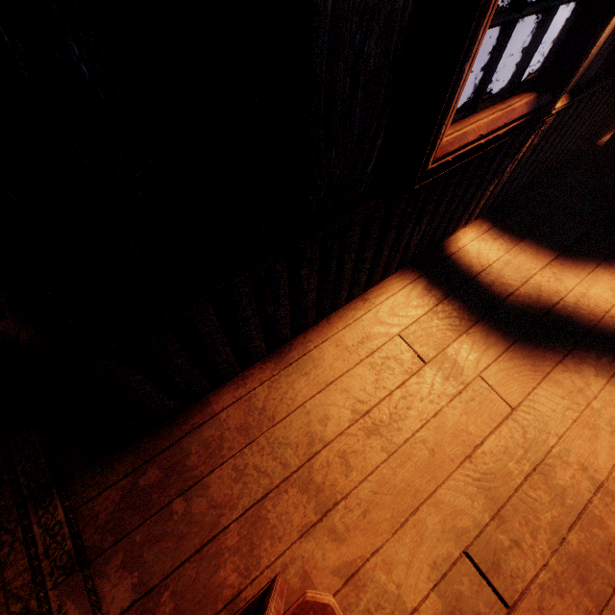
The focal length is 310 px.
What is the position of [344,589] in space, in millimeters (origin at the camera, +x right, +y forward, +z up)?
(162, 1349, -1237)

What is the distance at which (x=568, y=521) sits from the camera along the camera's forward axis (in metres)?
1.50

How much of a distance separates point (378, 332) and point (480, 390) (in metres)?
0.68

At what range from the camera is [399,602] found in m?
1.33

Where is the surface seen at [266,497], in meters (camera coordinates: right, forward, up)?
(-0.20, 1.53, -0.94)

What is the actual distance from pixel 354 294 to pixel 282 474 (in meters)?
1.16

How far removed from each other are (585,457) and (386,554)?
3.93 ft

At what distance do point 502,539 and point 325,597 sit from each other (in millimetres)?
1015

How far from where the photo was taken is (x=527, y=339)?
202cm

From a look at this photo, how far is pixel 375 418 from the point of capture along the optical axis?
5.69ft

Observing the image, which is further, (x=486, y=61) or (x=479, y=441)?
(x=479, y=441)

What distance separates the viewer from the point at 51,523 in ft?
4.72

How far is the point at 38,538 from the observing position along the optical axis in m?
1.40

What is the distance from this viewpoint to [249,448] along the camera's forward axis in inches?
64.6

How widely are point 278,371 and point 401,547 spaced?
105 cm

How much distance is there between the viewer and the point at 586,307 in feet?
7.09

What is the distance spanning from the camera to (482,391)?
6.00 feet

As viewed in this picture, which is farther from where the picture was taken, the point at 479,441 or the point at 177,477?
the point at 479,441

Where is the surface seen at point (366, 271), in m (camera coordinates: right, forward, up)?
(0.37, 1.94, 0.23)

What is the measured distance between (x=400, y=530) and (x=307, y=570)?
462mm

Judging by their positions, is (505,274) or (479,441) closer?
(479,441)
